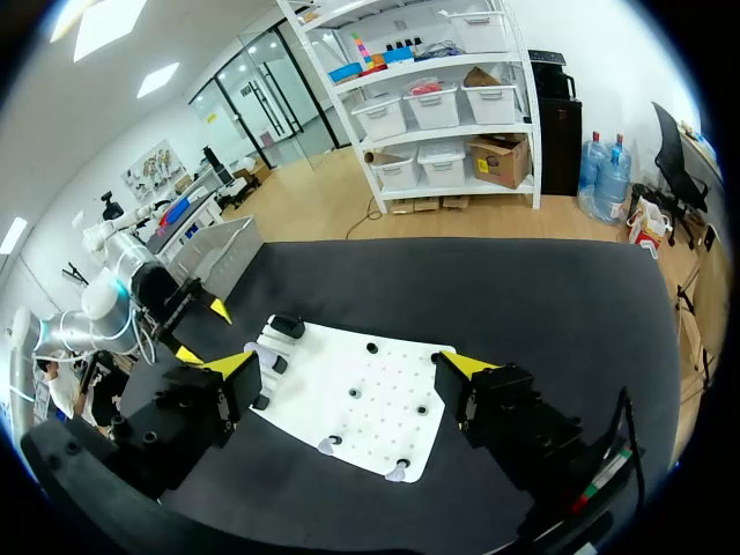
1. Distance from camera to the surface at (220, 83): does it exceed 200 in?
no
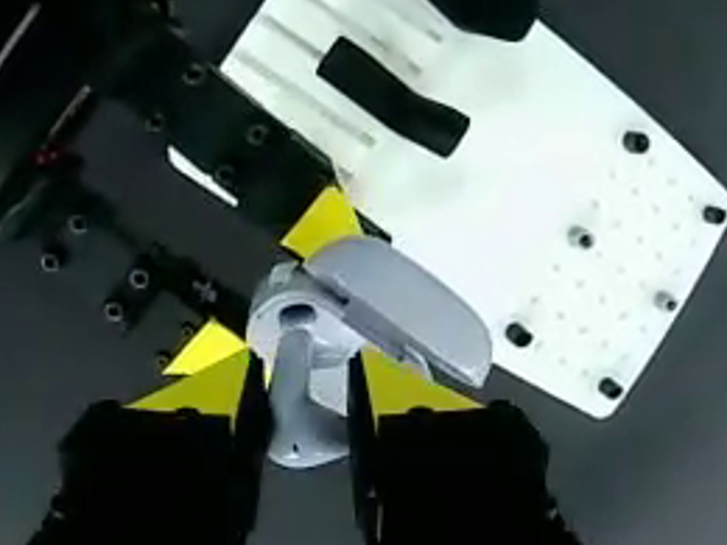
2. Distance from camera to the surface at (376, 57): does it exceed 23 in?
no
